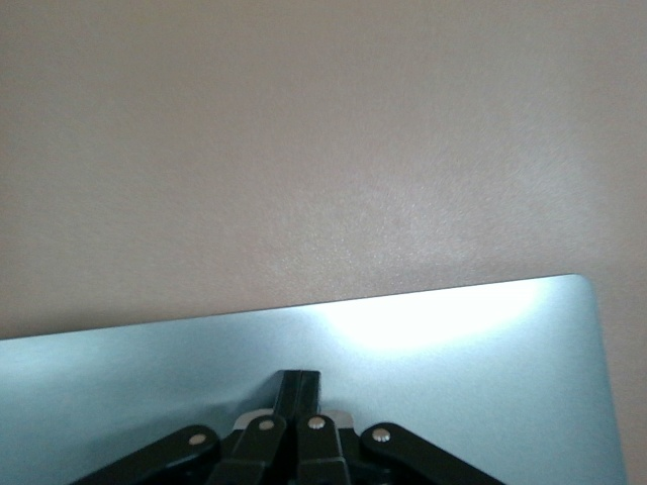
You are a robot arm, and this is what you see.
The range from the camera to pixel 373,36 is 19.6 cm.
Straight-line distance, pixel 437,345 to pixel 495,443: 5.1 cm.
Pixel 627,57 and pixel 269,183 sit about 20.9 cm from each other.
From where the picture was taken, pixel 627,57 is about 21.4 cm away.
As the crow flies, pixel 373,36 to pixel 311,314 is 14.1 cm.
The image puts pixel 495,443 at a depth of 17.5 cm.
